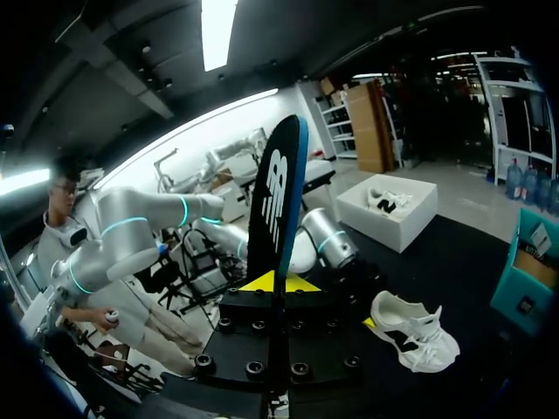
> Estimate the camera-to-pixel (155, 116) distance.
3.59 m from the camera.
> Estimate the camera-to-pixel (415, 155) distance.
2.74 m from the camera.
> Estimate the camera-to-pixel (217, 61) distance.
1.65 m from the camera.
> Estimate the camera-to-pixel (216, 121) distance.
4.08 m from the camera.
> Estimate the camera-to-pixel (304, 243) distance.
0.51 m from the camera.
